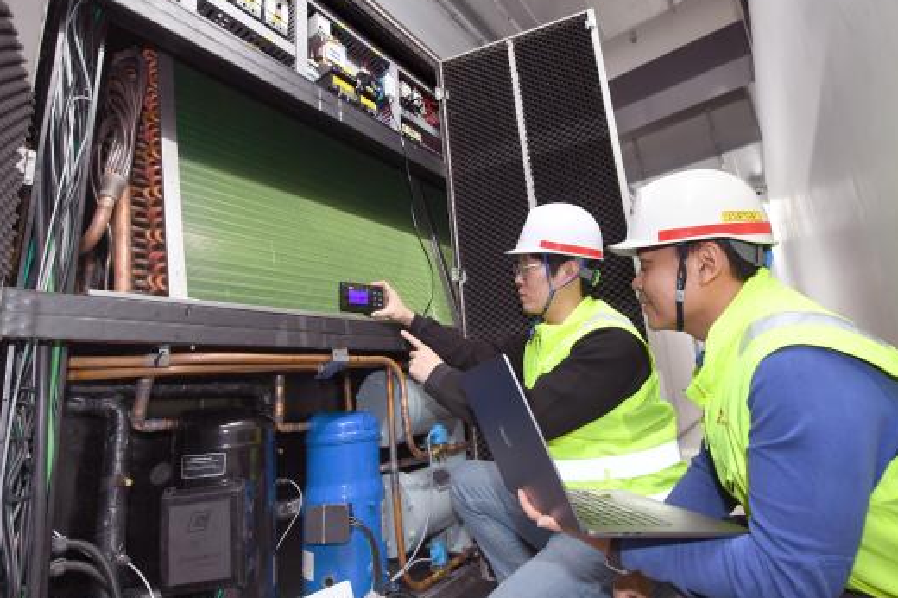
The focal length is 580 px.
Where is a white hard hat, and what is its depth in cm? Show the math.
Pixel: (695, 211)
Edge pixels: (631, 218), (764, 208)
Size in the image = √((764 − 631)² + (218 − 208)²) = 133 px
Physical size ≈ 23.2 cm
Depth = focal length × physical size / size in the image = 580 × 23.2 / 133 = 101.2 cm
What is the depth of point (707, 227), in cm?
98.8
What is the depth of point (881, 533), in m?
0.732
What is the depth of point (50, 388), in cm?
98.1
